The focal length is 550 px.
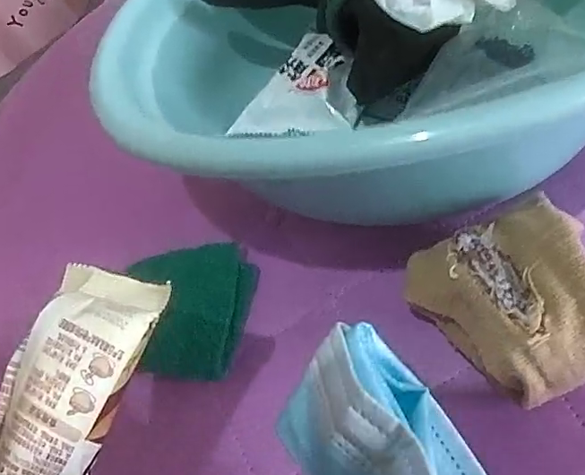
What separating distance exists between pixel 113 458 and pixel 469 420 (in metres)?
0.163

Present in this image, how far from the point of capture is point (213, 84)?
0.309m

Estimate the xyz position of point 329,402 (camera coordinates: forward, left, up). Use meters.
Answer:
(0.127, -0.008, -0.039)

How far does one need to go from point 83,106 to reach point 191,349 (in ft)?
0.862

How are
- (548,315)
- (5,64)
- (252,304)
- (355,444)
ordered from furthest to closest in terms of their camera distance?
(5,64) > (252,304) > (548,315) > (355,444)

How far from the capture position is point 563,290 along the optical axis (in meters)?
0.163

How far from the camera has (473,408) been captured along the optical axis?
189mm

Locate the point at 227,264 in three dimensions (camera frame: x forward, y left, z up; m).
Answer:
(0.256, 0.030, -0.012)

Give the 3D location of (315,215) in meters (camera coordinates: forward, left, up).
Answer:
(0.234, -0.010, 0.009)

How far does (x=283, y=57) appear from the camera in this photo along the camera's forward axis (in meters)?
0.342

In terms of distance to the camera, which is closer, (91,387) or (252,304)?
(91,387)

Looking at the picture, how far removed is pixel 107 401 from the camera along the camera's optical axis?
14.4 centimetres

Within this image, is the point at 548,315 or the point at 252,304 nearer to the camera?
the point at 548,315

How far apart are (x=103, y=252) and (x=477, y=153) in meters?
0.217

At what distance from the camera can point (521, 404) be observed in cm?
18.1

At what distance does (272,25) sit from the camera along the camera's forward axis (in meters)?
0.334

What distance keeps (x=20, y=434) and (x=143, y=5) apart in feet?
0.739

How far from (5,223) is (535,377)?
0.360 metres

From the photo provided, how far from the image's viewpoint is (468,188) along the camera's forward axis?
198 mm

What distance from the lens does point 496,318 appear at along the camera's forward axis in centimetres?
16.6

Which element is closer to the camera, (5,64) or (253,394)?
(253,394)

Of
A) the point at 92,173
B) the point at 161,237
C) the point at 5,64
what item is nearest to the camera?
the point at 161,237

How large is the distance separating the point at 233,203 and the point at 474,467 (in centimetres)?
21.0
